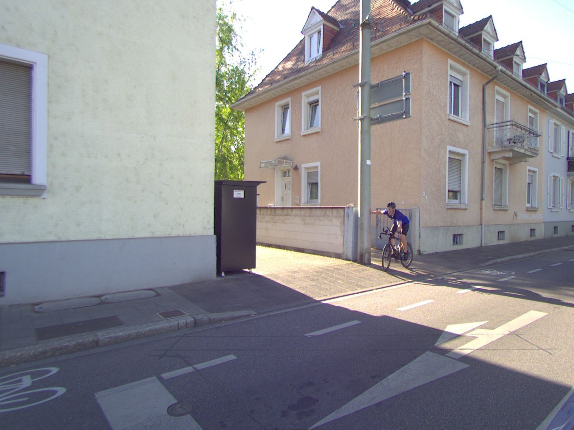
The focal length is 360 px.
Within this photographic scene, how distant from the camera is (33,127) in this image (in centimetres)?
553

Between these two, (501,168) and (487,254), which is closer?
(487,254)

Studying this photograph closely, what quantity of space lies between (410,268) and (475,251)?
458 centimetres

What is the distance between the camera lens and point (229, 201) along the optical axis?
7.52 m

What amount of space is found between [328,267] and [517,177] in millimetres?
13499

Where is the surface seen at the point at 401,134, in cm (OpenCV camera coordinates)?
(409, -275, 1253)

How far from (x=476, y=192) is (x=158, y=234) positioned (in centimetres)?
1285

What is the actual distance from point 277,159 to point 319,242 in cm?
703

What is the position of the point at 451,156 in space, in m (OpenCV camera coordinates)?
(6.35, -2.16, 13.42)

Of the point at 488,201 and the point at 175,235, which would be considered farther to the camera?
the point at 488,201

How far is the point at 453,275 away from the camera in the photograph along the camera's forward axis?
28.1ft

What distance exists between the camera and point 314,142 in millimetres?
16196

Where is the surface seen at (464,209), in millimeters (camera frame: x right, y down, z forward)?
(6989, -213, 13735)

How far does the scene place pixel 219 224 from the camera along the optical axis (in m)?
7.67

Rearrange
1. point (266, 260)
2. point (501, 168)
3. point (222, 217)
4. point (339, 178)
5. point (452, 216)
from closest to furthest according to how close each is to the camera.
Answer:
point (222, 217), point (266, 260), point (452, 216), point (339, 178), point (501, 168)

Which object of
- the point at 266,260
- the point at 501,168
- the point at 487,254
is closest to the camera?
the point at 266,260

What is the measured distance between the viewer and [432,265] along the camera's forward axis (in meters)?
9.71

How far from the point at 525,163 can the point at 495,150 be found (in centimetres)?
388

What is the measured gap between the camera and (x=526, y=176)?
17750mm

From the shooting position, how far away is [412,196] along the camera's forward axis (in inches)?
481

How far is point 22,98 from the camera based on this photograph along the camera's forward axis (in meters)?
5.55

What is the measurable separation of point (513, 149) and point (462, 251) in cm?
556

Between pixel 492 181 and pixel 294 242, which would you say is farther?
pixel 492 181
